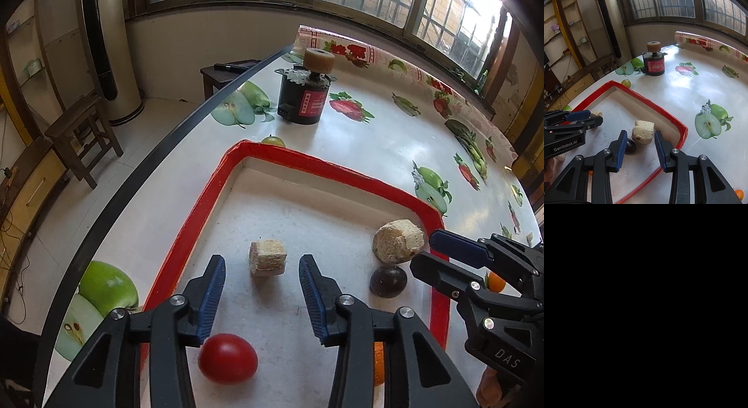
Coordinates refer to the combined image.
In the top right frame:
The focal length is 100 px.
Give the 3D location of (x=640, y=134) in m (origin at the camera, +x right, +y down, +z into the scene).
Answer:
(-0.007, 0.043, 0.122)

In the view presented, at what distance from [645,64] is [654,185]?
0.264 m

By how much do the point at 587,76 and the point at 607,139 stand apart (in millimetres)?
1628

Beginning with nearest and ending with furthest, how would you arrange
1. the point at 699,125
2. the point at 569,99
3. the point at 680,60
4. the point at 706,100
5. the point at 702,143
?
the point at 702,143 → the point at 699,125 → the point at 706,100 → the point at 680,60 → the point at 569,99

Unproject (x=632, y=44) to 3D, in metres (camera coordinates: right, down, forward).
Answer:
(-0.255, -1.206, 1.743)

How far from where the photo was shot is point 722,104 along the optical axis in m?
0.170

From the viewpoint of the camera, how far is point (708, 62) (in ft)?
0.957

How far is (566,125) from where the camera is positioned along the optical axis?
9.5 centimetres

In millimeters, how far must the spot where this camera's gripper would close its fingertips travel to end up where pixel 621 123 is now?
61

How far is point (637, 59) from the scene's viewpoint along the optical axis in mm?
291

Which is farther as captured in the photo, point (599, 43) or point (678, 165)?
point (599, 43)

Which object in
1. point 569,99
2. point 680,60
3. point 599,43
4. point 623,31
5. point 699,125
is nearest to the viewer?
point 699,125

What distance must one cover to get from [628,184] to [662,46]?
1.621 meters

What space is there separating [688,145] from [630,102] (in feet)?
0.464

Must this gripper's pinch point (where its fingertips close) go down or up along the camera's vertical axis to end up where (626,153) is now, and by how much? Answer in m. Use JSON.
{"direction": "down", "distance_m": 0.031}

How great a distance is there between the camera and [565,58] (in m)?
1.191

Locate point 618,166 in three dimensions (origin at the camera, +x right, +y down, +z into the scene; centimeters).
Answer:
(-2.1, 5.2, 6.3)

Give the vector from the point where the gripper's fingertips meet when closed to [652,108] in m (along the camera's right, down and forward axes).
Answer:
(0.018, -0.034, 0.040)

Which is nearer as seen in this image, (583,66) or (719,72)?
(719,72)

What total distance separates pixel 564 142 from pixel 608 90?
0.175m

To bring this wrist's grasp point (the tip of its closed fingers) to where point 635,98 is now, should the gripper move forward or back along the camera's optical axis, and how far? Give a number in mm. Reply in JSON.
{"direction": "forward", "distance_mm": 64}

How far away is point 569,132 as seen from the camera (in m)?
0.085

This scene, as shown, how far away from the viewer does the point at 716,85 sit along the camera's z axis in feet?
0.692

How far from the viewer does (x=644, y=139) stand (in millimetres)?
120

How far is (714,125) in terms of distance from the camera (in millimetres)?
145

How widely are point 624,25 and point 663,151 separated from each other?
2115mm

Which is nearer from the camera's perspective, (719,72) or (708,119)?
(708,119)
